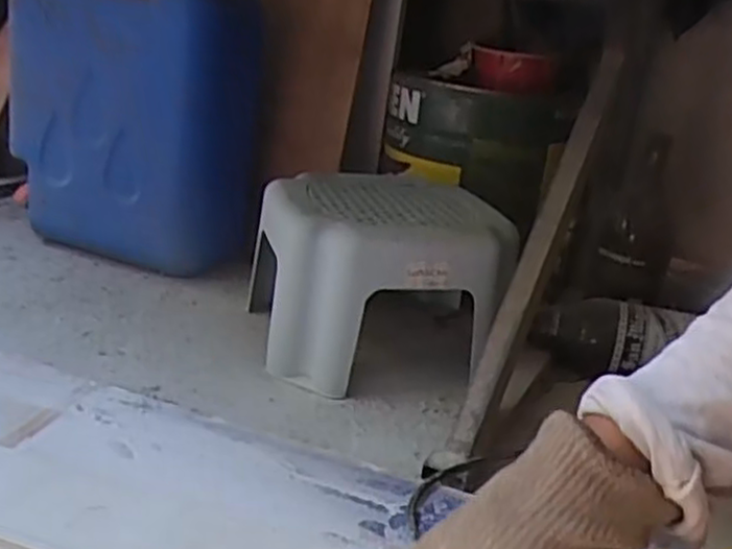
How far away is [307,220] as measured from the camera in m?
0.781

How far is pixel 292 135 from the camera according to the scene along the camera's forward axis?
124.3cm

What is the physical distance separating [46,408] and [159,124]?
547mm

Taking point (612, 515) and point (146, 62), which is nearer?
point (612, 515)

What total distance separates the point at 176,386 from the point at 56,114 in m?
0.456

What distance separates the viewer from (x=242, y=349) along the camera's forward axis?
888 millimetres

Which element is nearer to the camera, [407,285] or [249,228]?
[407,285]

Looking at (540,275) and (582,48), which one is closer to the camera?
(540,275)

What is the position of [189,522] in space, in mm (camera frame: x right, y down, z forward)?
(-129, 181, 561)

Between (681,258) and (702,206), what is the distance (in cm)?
7.7

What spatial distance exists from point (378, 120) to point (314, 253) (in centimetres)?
48.4

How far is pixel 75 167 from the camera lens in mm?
1051

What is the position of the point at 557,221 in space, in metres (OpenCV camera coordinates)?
(0.193, -0.053, 0.778)

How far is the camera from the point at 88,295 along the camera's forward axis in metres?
0.960

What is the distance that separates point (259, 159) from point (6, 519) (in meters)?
0.810

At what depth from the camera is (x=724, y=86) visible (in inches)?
40.08

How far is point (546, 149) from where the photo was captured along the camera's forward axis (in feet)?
3.392

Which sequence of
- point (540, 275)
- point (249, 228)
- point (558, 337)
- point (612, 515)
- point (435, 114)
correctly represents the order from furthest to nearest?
point (249, 228), point (435, 114), point (558, 337), point (540, 275), point (612, 515)

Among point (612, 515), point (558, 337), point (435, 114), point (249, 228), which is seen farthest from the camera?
point (249, 228)

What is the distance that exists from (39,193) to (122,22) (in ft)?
0.857

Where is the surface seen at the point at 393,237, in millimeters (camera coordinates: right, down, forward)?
(28, -38, 785)

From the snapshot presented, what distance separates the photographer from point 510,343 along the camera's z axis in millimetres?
724

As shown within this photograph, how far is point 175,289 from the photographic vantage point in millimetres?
1008
